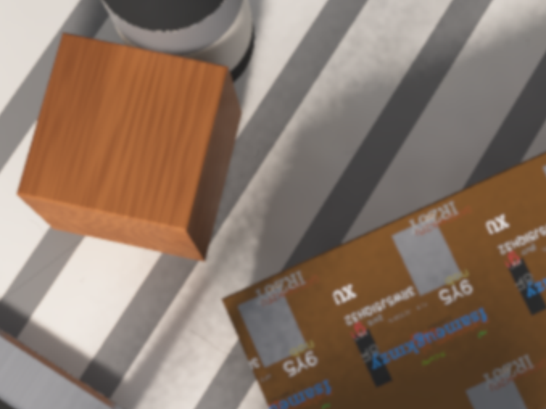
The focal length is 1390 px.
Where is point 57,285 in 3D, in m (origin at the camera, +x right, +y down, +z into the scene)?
(-0.078, 0.029, 0.511)

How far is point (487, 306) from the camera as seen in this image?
17.01 inches

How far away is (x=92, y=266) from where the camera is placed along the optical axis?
51.1 centimetres

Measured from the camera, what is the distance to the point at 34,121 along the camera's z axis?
525mm

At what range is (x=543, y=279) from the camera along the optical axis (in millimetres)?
433

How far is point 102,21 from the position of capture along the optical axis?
1.745ft

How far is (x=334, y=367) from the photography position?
1.414 feet

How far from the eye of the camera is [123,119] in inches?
18.20

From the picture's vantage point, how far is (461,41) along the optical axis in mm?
521

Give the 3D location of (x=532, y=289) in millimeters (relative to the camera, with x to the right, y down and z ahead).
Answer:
(81, 26, 432)
